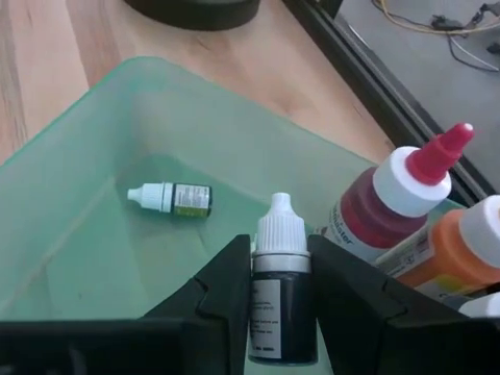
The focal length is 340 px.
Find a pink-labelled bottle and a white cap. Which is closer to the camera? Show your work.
Pink-labelled bottle: at (383, 207), depth ≈ 14.1 cm
White cap: at (494, 305), depth ≈ 11.1 cm
Comparison: 11.1 < 14.1
Closer: white cap
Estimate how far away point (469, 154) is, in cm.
163.1
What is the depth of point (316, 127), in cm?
28.0
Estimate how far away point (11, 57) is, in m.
0.248
